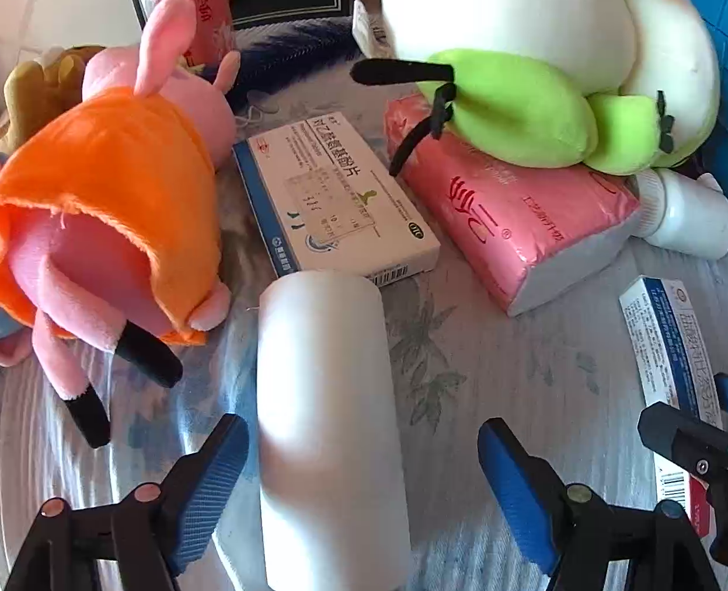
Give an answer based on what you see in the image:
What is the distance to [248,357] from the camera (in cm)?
15.9

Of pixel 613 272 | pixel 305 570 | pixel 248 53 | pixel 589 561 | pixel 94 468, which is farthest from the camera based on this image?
pixel 248 53

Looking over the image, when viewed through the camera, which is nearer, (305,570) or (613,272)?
(305,570)

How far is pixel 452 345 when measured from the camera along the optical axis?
6.55 inches

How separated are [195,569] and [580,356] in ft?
0.713

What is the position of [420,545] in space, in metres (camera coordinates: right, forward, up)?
(0.024, 0.123, -0.104)

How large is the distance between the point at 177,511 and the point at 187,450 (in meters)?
0.090

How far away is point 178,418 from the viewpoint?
0.481ft

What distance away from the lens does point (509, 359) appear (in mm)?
162

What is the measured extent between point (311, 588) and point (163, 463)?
0.098 m

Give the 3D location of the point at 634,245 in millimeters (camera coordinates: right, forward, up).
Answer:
(192, 201, 40)

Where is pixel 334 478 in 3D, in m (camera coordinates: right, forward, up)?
(-0.009, 0.097, -0.054)

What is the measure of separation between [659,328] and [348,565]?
183 millimetres

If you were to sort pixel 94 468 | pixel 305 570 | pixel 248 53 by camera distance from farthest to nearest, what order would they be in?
pixel 248 53 → pixel 94 468 → pixel 305 570

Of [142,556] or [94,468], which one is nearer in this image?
[142,556]

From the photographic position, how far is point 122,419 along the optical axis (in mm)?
146

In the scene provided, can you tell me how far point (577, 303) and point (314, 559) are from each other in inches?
7.11

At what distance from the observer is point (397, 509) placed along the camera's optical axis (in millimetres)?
102

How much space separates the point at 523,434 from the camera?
14.3 cm

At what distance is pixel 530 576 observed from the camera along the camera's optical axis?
11.1cm

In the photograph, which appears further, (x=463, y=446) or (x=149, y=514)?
(x=463, y=446)

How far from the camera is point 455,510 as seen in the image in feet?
0.426
